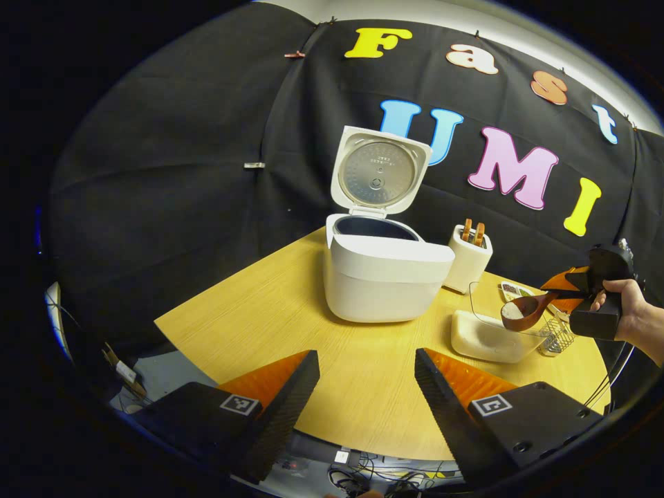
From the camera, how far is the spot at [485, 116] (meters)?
Depth: 0.538 meters.
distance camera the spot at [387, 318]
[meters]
Close to 0.391 meters.
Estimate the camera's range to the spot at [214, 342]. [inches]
Somewhere near 12.6 inches.
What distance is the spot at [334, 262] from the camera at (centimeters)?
About 35.6 centimeters.
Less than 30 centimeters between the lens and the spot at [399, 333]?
no
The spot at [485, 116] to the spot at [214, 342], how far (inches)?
Close to 43.5 inches.
